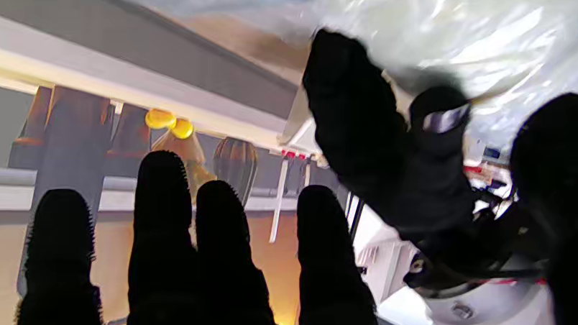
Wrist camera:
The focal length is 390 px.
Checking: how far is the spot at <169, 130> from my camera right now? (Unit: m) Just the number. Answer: 0.583
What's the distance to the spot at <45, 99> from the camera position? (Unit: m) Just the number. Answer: 0.416
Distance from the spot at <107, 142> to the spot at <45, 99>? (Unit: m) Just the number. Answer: 0.095
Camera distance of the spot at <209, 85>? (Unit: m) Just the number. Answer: 0.653
